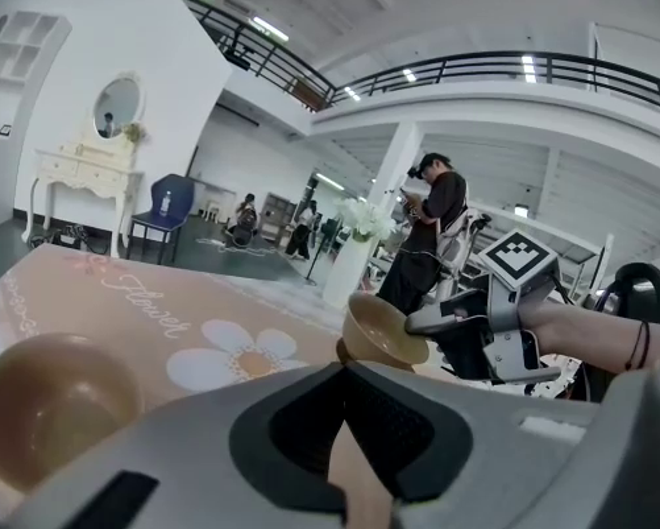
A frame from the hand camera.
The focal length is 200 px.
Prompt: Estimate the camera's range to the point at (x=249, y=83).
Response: The camera sees the point at (x=249, y=83) at a depth of 100.4 inches.

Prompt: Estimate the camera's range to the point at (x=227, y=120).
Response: The camera sees the point at (x=227, y=120) at a depth of 130.6 inches.

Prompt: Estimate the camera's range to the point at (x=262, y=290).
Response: The camera sees the point at (x=262, y=290) at a depth of 16.9 inches.

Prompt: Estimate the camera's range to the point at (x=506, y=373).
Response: The camera sees the point at (x=506, y=373) at a depth of 5.1 inches.

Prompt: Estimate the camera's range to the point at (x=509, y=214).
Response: The camera sees the point at (x=509, y=214) at a depth of 47.6 inches.

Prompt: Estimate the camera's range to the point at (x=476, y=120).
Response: The camera sees the point at (x=476, y=120) at a depth of 51.9 inches.

